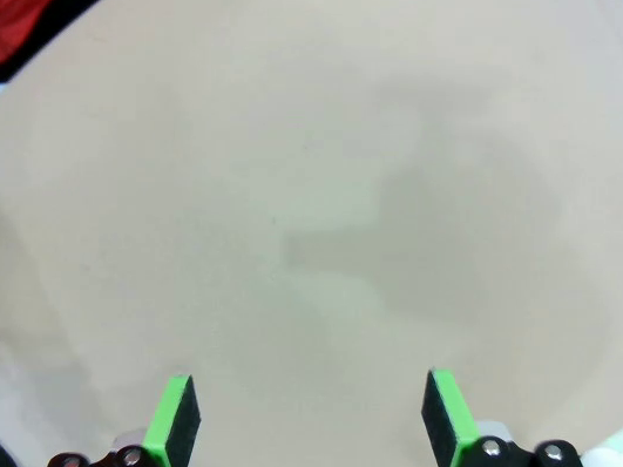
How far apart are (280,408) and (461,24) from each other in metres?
0.348

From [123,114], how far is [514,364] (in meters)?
0.389

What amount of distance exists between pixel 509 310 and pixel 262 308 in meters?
0.199

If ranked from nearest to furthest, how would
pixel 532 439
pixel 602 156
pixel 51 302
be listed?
pixel 602 156
pixel 532 439
pixel 51 302

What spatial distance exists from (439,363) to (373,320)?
2.60 inches

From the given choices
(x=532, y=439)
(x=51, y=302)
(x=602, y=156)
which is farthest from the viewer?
(x=51, y=302)

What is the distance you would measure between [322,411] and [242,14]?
1.092 ft

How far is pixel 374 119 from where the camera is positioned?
0.305 meters

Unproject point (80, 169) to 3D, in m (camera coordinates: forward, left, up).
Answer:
(0.335, 0.204, 0.059)

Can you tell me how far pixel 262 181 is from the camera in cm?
32.0

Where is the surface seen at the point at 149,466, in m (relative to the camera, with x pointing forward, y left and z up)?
(0.080, 0.036, -0.052)

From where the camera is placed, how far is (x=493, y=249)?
30.7 cm

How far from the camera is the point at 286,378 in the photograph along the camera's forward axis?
0.337m

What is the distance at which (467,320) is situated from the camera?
1.036 feet

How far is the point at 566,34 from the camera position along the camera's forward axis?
0.278 metres

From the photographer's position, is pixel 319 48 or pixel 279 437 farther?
pixel 279 437

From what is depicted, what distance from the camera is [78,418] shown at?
14.55 inches

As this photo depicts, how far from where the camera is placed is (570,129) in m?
0.288

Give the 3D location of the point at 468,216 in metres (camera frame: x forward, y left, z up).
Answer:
(0.306, -0.119, 0.014)

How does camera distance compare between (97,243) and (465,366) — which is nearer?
(465,366)

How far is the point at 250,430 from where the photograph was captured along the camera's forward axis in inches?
13.67

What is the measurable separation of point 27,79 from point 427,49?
14.37 inches

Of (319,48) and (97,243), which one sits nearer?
(319,48)
